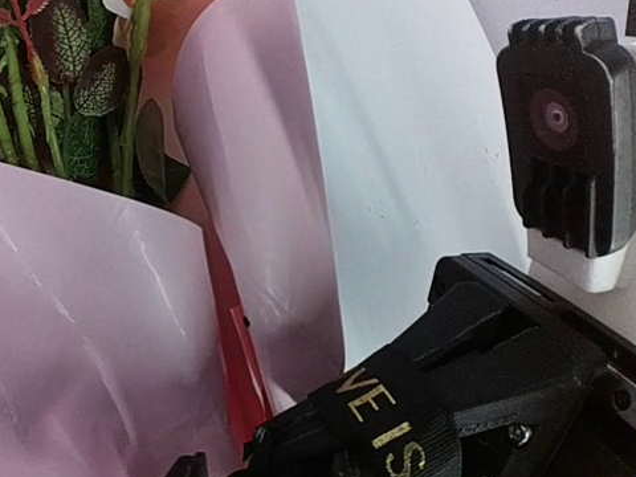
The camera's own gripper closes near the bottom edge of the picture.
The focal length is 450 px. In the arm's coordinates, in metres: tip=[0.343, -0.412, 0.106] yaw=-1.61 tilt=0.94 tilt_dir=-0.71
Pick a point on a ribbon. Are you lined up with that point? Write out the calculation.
Ribbon: pixel (392, 444)
Going straight down, the gripper lands at: (276, 471)
Error right in the picture ~ 0.013 m
Error up in the picture ~ 0.007 m
Picture right, in the arm's axes = (cos(yaw), sin(yaw)) = (cos(-1.61), sin(-1.61)) = (-0.039, -0.999)
Picture up, in the arm's axes = (-sin(yaw), cos(yaw)) = (0.999, -0.039)
Move = error right * picture right + error up * picture up = 0.013 * (-0.039, -0.999) + 0.007 * (0.999, -0.039) = (0.006, -0.013) m
Goal = tip + move = (0.343, -0.412) + (0.006, -0.013) = (0.349, -0.425) m
Distance to move = sqrt(0.006**2 + (-0.013)**2) = 0.014 m
Lined up (within 0.02 m)? 0.014 < 0.02, so yes
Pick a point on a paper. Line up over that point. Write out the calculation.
Paper: pixel (35, 371)
Going straight down, the gripper lands at: (276, 471)
Error right in the picture ~ -0.047 m
Error up in the picture ~ 0.020 m
Picture right, in the arm's axes = (cos(yaw), sin(yaw)) = (cos(-1.61), sin(-1.61)) = (-0.039, -0.999)
Picture up, in the arm's axes = (-sin(yaw), cos(yaw)) = (0.999, -0.039)
Move = error right * picture right + error up * picture up = -0.047 * (-0.039, -0.999) + 0.020 * (0.999, -0.039) = (0.022, 0.046) m
Goal = tip + move = (0.343, -0.412) + (0.022, 0.046) = (0.365, -0.366) m
Distance to move = sqrt(0.022**2 + 0.046**2) = 0.051 m
Lined up already (within 0.02 m)? 0.051 >= 0.02, so no
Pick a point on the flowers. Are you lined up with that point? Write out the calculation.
Flowers: pixel (21, 53)
Going straight down, the gripper lands at: (276, 471)
Error right in the picture ~ -0.063 m
Error up in the picture ~ 0.117 m
Picture right, in the arm's axes = (cos(yaw), sin(yaw)) = (cos(-1.61), sin(-1.61)) = (-0.039, -0.999)
Picture up, in the arm's axes = (-sin(yaw), cos(yaw)) = (0.999, -0.039)
Move = error right * picture right + error up * picture up = -0.063 * (-0.039, -0.999) + 0.117 * (0.999, -0.039) = (0.119, 0.058) m
Goal = tip + move = (0.343, -0.412) + (0.119, 0.058) = (0.462, -0.354) m
Distance to move = sqrt(0.119**2 + 0.058**2) = 0.132 m
Lined up (within 0.02 m)? 0.132 >= 0.02, so no
